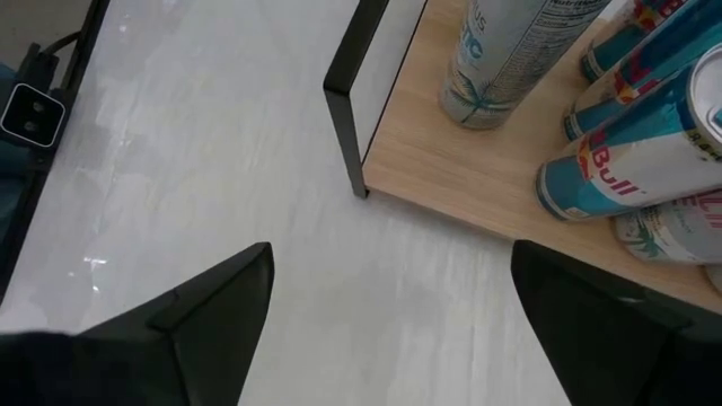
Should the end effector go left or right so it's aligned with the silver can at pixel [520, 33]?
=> right
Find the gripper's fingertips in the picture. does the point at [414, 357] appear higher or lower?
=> lower
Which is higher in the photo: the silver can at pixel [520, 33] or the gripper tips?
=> the silver can at pixel [520, 33]
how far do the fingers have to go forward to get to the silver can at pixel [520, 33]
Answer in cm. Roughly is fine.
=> 9
